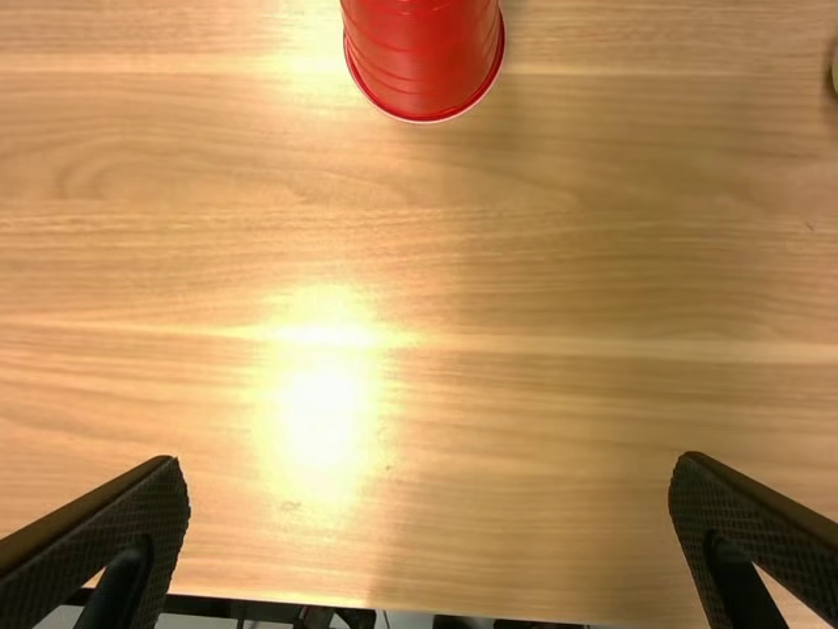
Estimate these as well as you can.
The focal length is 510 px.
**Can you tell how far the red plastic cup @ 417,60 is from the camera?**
24.2 cm

